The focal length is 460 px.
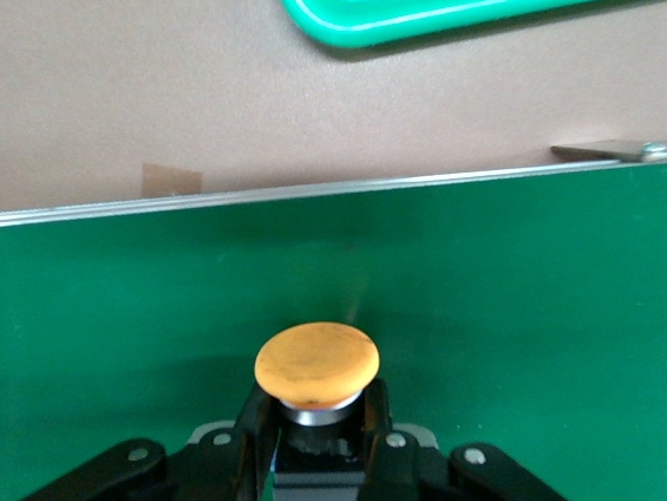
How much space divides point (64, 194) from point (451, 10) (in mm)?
203

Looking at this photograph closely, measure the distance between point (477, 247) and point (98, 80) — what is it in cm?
18.9

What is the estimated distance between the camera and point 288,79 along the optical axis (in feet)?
0.703

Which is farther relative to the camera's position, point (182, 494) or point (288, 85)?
point (288, 85)

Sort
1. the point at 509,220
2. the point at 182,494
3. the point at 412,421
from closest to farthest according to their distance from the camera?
the point at 182,494 < the point at 509,220 < the point at 412,421

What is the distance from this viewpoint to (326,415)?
138 mm

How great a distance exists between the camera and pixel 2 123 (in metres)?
0.224

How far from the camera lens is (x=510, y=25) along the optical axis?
204 mm

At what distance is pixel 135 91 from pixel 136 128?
1.7cm

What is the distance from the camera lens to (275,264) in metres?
0.165

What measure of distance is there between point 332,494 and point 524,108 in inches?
7.31

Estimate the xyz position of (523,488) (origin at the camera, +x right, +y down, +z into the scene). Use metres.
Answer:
(0.041, 0.051, 0.096)

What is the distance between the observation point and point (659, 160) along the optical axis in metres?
0.154

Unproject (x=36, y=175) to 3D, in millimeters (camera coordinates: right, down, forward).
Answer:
(-148, -37, 231)

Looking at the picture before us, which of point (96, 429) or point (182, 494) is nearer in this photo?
point (182, 494)

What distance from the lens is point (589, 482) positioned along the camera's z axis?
188 millimetres

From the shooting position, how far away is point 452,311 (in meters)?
0.168

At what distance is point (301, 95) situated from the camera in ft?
0.708

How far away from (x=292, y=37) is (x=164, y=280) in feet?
0.407

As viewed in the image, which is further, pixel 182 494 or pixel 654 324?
pixel 654 324

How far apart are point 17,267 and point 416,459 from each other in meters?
0.153

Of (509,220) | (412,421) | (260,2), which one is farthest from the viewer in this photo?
(260,2)

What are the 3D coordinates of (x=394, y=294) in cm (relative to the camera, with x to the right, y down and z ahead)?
(2.3, 1.6, 16.7)
